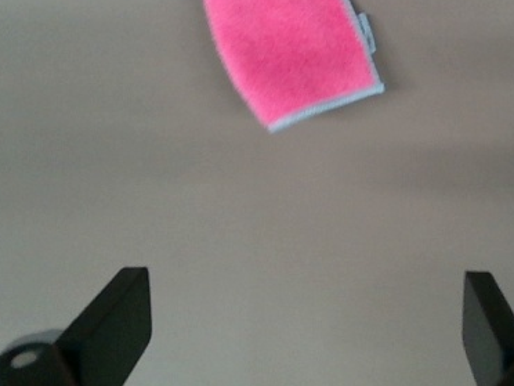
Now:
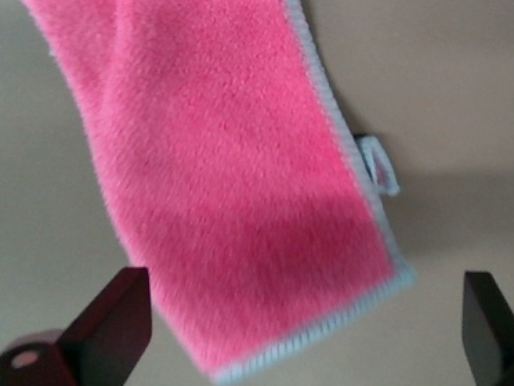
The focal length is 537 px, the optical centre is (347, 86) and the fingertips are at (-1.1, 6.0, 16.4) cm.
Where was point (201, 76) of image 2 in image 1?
out of view
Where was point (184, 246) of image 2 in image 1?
[257, 57]
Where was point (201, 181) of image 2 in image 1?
[268, 23]
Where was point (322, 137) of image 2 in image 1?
[337, 9]
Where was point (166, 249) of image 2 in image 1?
[247, 57]
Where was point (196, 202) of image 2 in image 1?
[264, 34]
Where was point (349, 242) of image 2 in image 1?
[350, 63]
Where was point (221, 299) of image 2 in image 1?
[279, 84]
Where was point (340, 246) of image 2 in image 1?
[346, 65]
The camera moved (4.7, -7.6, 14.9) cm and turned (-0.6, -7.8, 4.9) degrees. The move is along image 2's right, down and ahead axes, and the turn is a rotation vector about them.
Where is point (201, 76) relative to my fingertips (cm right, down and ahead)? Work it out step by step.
Match in image 1: out of view, so can't triangulate
Estimated depth ≈ 19.3 cm
Right of the camera = (x - centre x) × depth / focal length = (201 - 347) × 19.3 / 537 = -5.2 cm
Down from the camera = (y - centre y) × depth / focal length = (76 - 86) × 19.3 / 537 = -0.4 cm
From the fingertips = (right, down, depth) - fingertips = (-5.2, -0.4, 19.3) - (-1.1, 6.0, 16.4) = (-4.1, -6.4, 2.9) cm
Between the fingers? no
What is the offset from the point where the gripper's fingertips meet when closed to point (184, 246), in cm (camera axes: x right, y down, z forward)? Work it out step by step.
Match in image 1: (257, 57)
Lens distortion: small
Corrected for the turn = (257, 57) rotated by (0.6, 7.8, -4.9) degrees = (328, 56)
Parallax in y = 56 - 246 = -190 px
Pixels from centre = 56 - 86 = -30 px
Depth = (focal length × move down - pixels from centre × move ahead) / parallax = (537 × (-7.6) - (-30) × 14.9) / (-190) = (-4081.2 - (-447)) / (-190) = -3634.2 / (-190) = 19.1 cm
Right of the camera = (x - centre x) × depth / focal length = (184 - 347) × 19.1 / 537 = -5.8 cm
Down from the camera = (y - centre y) × depth / focal length = (246 - 86) × 19.1 / 537 = 5.7 cm
From the fingertips = (right, down, depth) - fingertips = (-5.8, 5.7, 19.1) - (-1.1, 6.0, 16.4) = (-4.7, -0.3, 2.7) cm
Between the fingers? no
